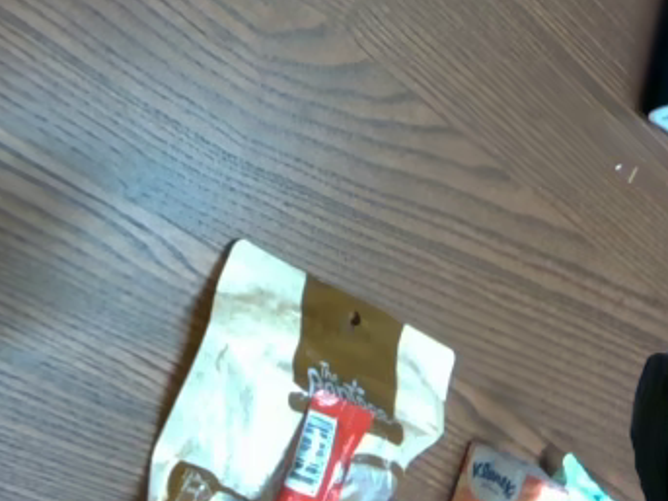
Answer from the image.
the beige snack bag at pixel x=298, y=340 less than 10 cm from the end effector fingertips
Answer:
Nope
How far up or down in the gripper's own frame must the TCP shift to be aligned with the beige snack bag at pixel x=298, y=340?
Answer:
Down: 12.5 cm
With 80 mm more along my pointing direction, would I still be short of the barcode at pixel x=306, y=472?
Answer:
Yep
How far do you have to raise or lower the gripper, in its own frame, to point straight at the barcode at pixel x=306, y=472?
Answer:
Down: 16.4 cm
